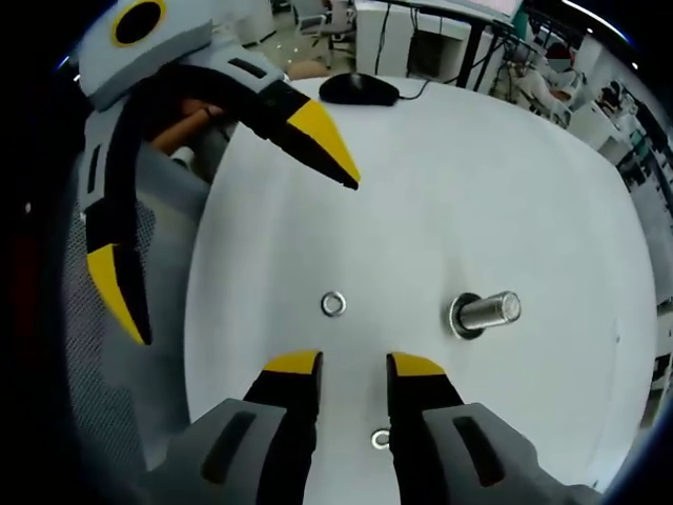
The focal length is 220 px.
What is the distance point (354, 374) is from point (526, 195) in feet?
0.90

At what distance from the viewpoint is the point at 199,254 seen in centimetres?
18.3

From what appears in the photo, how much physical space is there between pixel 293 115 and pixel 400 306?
144 mm

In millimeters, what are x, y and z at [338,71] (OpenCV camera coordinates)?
(-65, -1819, 1619)

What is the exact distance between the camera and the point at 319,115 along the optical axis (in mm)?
93

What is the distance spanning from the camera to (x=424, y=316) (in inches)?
6.27

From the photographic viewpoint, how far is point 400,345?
0.15 m

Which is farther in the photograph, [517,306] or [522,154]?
[522,154]

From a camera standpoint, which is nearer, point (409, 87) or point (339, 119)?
point (339, 119)

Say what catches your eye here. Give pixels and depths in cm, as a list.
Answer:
- computer mouse (358,88): 23.5 cm
- bolt (486,311): 10.9 cm

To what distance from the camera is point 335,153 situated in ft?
0.33

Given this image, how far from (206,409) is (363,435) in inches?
5.34

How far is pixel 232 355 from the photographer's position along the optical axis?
0.15 metres

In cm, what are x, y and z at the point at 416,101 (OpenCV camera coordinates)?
(10.6, -22.8, 25.6)

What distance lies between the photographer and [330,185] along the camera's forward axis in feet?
0.66

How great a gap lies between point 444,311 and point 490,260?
69 millimetres

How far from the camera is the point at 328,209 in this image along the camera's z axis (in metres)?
0.19

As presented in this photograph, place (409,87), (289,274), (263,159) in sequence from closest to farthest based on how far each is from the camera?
(289,274)
(263,159)
(409,87)
